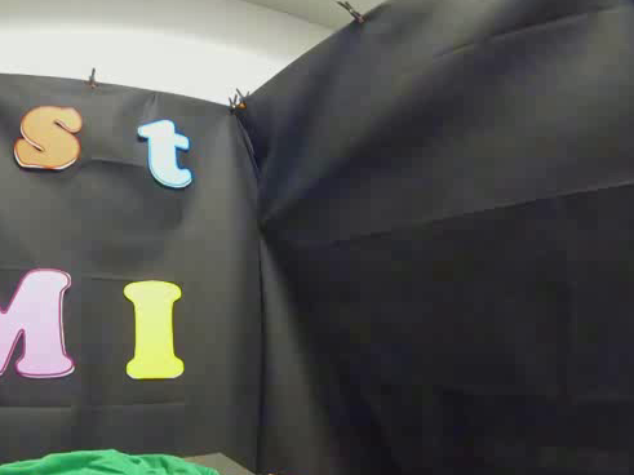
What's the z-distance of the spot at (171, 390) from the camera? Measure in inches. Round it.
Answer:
39 inches
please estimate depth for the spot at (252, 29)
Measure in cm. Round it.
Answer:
201 centimeters
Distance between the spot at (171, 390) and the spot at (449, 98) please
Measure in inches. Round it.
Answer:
40 inches
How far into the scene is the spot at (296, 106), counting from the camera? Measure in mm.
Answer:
1194 millimeters
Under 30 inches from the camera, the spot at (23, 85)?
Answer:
No
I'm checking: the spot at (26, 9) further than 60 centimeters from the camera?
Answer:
Yes
